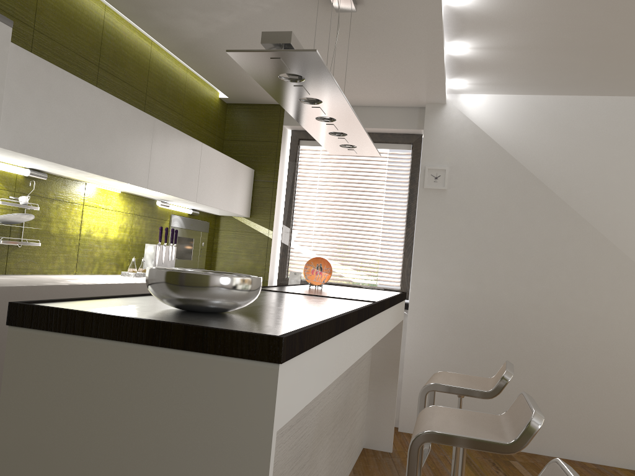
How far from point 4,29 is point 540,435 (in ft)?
13.8

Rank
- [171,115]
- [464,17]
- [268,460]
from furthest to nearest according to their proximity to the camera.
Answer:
[171,115]
[464,17]
[268,460]

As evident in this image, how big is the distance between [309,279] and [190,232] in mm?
1530

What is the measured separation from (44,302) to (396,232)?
12.2 ft

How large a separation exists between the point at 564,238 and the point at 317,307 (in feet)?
9.63

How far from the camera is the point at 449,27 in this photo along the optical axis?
10.7ft

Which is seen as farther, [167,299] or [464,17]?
[464,17]

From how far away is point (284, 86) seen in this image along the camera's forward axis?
2.23 meters

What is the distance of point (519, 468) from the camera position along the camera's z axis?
3.80 meters

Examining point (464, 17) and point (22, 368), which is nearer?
point (22, 368)

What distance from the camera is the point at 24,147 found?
234 centimetres

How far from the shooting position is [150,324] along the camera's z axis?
3.83 feet

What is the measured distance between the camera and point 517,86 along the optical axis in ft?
13.7

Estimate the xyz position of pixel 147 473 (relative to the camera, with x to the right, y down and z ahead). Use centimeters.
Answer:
(-36, 49, 115)

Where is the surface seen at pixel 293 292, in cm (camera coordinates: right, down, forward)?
(-12, 27, 274)

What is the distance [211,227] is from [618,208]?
3314 mm

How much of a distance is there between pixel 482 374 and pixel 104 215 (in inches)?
118

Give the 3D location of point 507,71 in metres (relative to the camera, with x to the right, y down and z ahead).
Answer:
(1.34, -1.18, 3.88)

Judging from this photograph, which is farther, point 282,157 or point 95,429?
point 282,157

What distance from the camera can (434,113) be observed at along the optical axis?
14.7 feet

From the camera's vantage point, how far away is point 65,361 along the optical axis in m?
1.22

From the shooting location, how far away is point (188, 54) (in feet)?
12.7

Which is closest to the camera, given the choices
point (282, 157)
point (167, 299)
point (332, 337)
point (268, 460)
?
point (268, 460)
